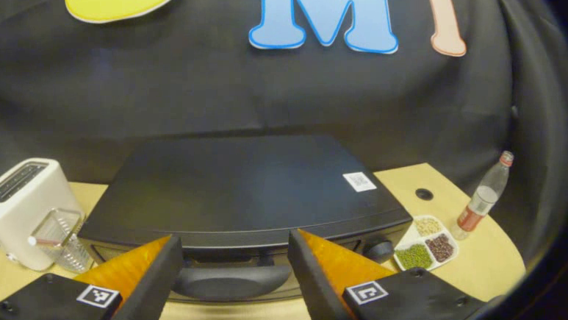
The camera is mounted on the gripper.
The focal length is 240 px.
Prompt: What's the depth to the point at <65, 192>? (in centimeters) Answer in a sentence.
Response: From the viewpoint of this photo, the point at <65, 192> is 32 cm away.

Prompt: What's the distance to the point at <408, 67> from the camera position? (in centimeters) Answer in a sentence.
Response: Along the camera's viewing axis, the point at <408, 67> is 50 cm out.

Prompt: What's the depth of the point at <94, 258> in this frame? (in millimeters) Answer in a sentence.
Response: The point at <94, 258> is at a depth of 171 mm.

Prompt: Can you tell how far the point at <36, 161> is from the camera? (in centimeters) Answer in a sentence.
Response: The point at <36, 161> sits 28 cm from the camera.

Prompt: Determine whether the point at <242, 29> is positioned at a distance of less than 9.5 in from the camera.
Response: No.

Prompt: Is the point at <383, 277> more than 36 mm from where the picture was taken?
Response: Yes.

